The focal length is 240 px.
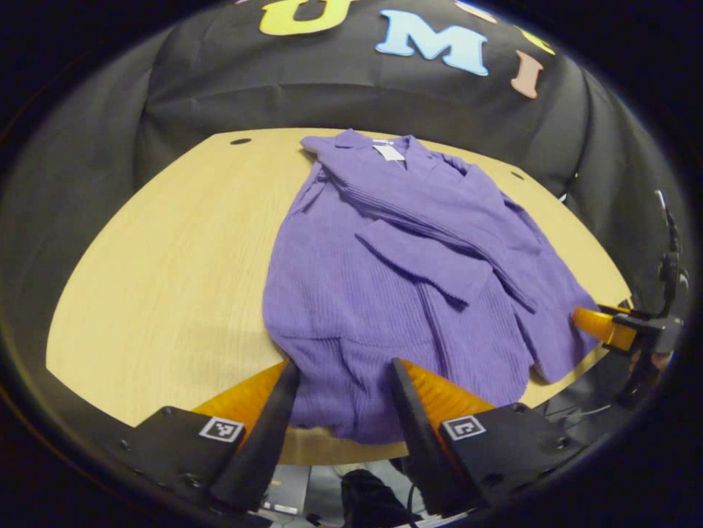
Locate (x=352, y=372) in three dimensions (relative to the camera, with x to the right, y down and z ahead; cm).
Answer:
(0.1, 8.8, 15.1)

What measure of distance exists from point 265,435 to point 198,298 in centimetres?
17.6

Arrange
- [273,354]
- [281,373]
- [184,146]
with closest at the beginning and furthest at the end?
[281,373] < [273,354] < [184,146]

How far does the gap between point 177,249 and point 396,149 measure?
0.541 meters

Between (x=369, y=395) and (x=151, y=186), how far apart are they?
1.871 ft

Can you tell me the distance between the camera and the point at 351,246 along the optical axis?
0.827 feet

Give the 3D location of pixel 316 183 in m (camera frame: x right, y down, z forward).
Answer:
(-0.052, -0.140, 0.336)

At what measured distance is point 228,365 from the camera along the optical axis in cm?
15.2

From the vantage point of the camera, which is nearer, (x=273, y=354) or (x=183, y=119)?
(x=273, y=354)

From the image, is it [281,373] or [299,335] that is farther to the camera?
[299,335]

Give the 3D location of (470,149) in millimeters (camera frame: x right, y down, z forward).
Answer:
(466, -503, 725)

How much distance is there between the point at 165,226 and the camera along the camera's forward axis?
25.8 cm

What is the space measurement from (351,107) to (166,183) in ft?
2.072

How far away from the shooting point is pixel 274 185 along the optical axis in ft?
1.138

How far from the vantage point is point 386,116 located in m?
0.652

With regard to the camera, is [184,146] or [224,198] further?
[184,146]

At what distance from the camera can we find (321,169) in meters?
0.355

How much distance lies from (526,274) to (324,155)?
387mm

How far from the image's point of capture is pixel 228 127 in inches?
25.77

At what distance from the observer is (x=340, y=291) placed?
0.677 ft

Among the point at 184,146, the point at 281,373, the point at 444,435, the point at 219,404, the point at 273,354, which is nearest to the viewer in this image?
the point at 444,435

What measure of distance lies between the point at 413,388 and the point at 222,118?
101.0 centimetres

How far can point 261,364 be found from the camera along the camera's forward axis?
0.158 metres
